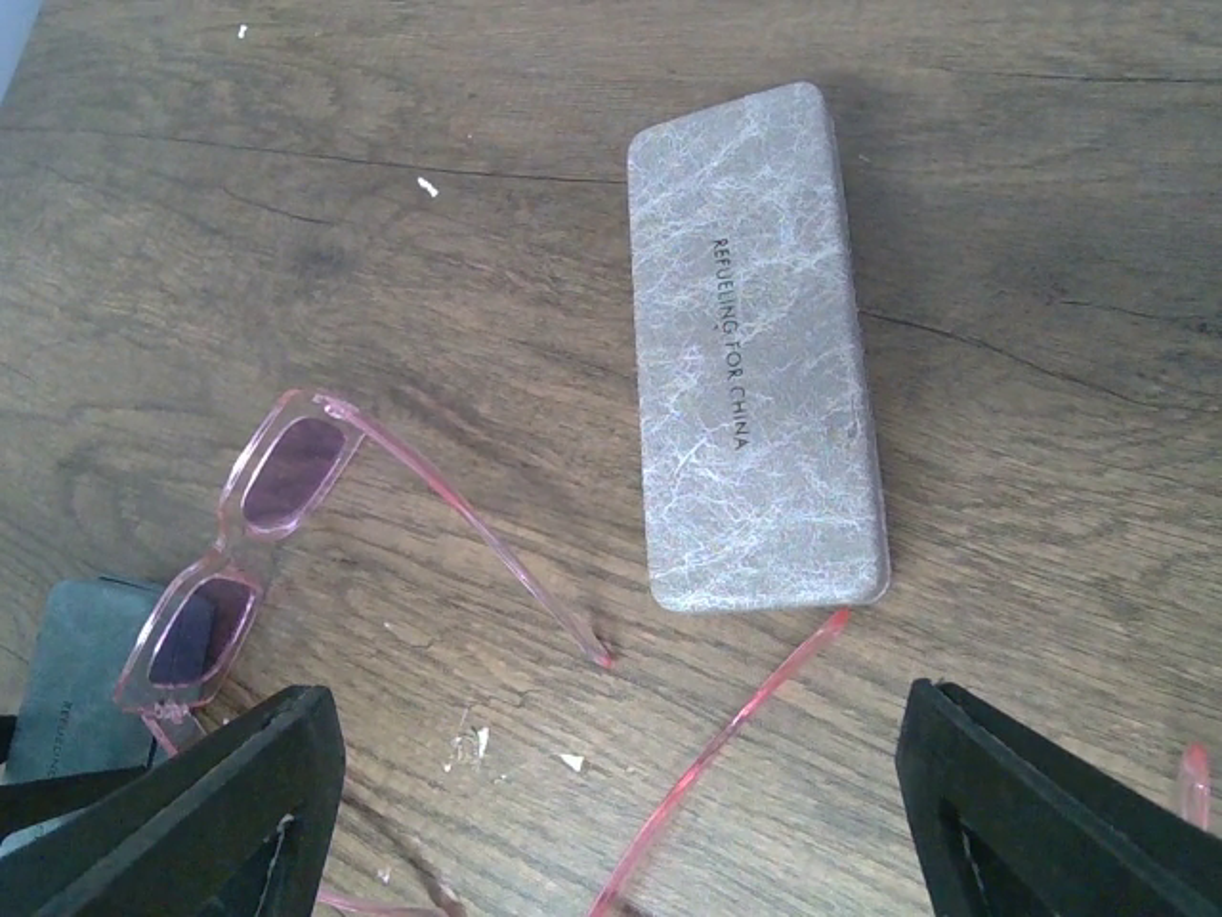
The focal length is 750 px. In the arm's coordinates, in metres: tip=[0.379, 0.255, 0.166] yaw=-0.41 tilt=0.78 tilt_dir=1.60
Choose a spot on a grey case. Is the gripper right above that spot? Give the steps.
Grey case: at (766, 516)
Spot straight below the gripper: (803, 683)
Gap right in the picture ≈ -0.002 m
Gap up in the picture ≈ 0.046 m
Picture right, in the arm's axes = (cos(yaw), sin(yaw)) = (cos(-0.41), sin(-0.41)) = (0.917, -0.399)
Picture up, in the arm's axes = (-sin(yaw), cos(yaw)) = (0.399, 0.917)
Move = gap right × picture right + gap up × picture up = -0.002 × (0.917, -0.399) + 0.046 × (0.399, 0.917) = (0.017, 0.043) m
New position = tip + move = (0.379, 0.255) + (0.017, 0.043) = (0.396, 0.298) m
Length of the move = √(0.017² + 0.043²) = 0.046 m
Lined up (within 0.02 m)? 0.046 ≥ 0.02, so no
